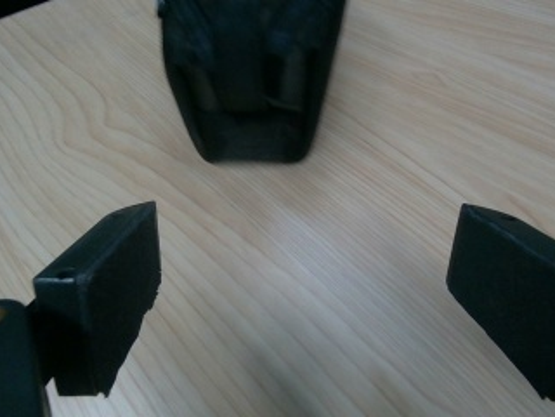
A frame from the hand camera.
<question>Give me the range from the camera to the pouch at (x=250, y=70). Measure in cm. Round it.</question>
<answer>About 15 centimetres from the camera.</answer>
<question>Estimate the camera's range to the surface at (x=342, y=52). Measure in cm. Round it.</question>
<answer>About 25 centimetres.</answer>
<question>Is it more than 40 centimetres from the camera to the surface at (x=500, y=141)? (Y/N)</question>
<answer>N.</answer>
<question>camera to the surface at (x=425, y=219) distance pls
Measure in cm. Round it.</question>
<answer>Depth: 17 centimetres.</answer>
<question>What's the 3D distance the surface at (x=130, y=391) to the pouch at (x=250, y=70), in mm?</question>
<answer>Straight line: 129 millimetres.</answer>
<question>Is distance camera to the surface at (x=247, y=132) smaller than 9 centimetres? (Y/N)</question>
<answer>N.</answer>
